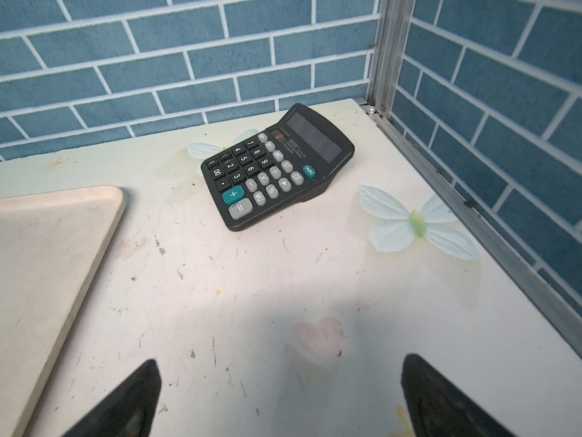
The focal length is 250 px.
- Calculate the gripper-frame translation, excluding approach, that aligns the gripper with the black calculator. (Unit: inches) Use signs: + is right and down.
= [+0, -1]
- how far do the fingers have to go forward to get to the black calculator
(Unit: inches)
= 8
